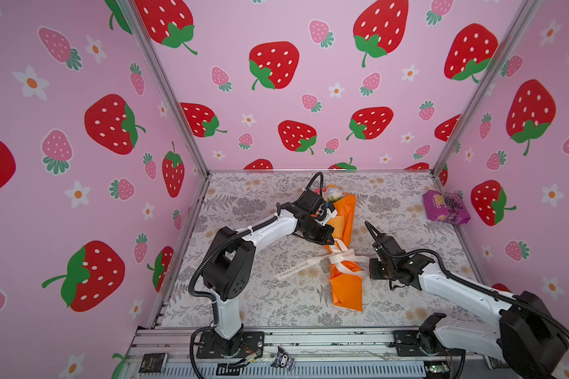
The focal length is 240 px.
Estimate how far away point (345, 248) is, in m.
0.876
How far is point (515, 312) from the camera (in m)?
0.457
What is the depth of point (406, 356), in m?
0.736
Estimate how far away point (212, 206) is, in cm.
110.6
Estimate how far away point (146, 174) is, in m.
0.831
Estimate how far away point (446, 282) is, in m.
0.539
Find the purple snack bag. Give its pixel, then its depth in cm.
(445, 207), 102.1 cm
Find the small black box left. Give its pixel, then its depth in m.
(151, 362), 0.706 m
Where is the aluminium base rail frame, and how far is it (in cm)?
(156, 352), 73.3 cm
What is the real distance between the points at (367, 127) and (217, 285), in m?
0.894
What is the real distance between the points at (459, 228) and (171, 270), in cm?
122.5
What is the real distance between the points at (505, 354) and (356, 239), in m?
0.579
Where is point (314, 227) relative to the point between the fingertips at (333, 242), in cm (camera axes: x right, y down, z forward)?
-7.0, -6.9, -9.9
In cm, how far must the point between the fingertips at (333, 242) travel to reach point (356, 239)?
15.5
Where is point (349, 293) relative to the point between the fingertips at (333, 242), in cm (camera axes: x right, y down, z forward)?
5.3, 16.7, -4.0
